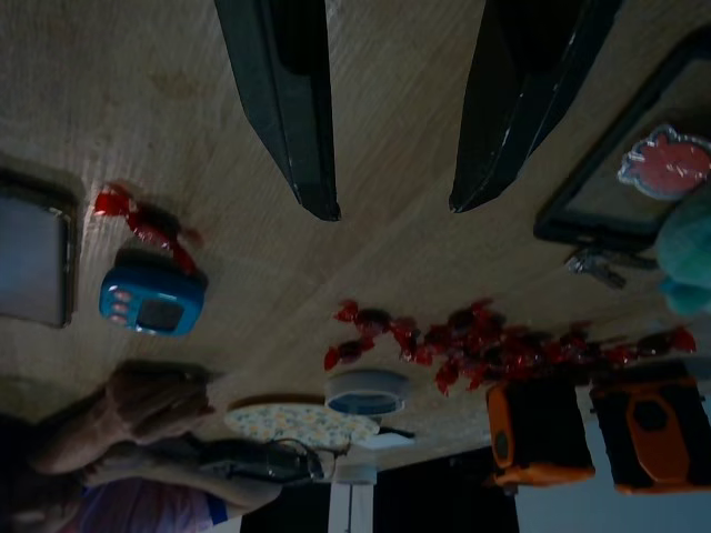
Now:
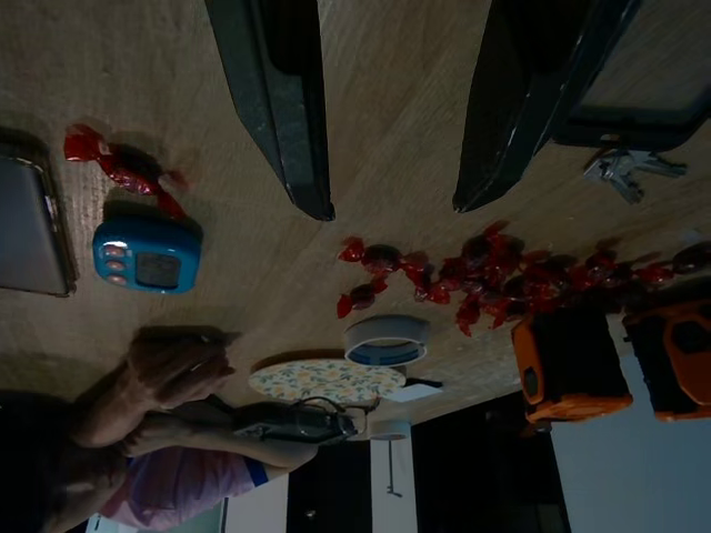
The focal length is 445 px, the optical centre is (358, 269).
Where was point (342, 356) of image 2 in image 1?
[322, 403]
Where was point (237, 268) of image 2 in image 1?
[234, 316]
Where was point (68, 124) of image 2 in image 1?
[103, 184]
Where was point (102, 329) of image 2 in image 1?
[87, 358]
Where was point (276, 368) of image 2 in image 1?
[253, 408]
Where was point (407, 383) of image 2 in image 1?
[380, 432]
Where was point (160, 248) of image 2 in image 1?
[167, 296]
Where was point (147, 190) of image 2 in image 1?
[164, 244]
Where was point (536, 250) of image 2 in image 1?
[515, 325]
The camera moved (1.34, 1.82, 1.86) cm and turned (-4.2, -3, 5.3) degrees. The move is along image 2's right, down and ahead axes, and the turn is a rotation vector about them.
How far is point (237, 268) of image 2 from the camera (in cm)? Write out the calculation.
In image 1: (234, 316)
Lens distortion: small
With the camera's turn undone = (234, 316) rotated by (4.2, 3, -5.3) degrees = (263, 293)
Parallax in x = 263 − 237 = 26 px
Pixels from centre = 263 − 358 = -95 px
Depth = (focal length × move right − pixels from centre × move ahead) / parallax = (445 × 1.34 − (-95) × 1.86) / 26 = (596.3 − (-176.7)) / 26 = 773 / 26 = 29.7 cm
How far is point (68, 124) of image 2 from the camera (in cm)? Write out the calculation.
In image 1: (103, 184)
Lens distortion: small
With the camera's turn undone = (103, 184) rotated by (4.2, 3, -5.3) degrees = (122, 175)
Parallax in x = 122 − 68 = 54 px
Pixels from centre = 122 − 358 = -236 px
Depth = (focal length × move right − pixels from centre × move ahead) / parallax = (445 × 1.34 − (-236) × 1.86) / 54 = (596.3 − (-438.96)) / 54 = 1035.26 / 54 = 19.2 cm
